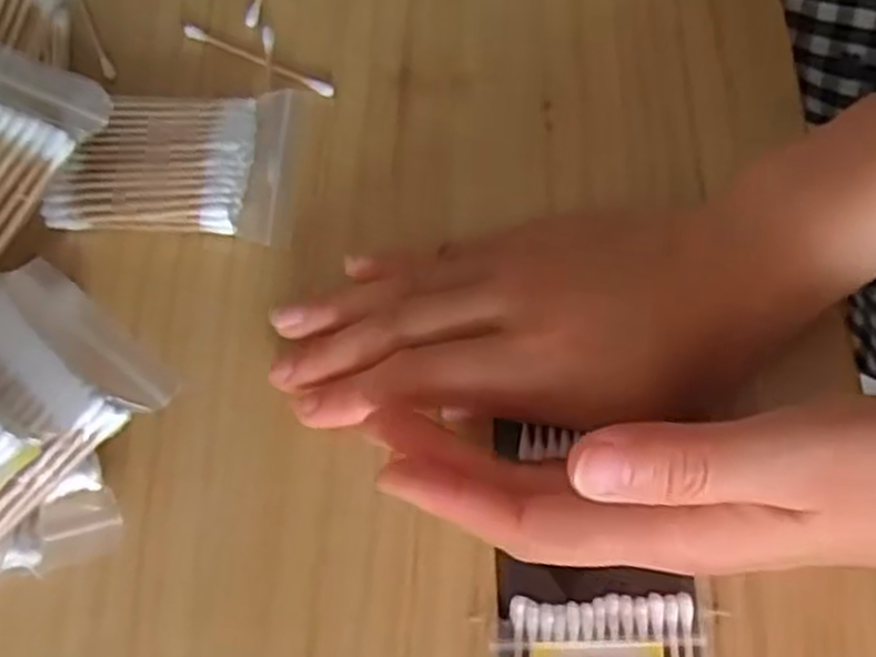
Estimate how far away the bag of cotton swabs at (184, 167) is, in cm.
33.1
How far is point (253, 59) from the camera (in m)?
0.35
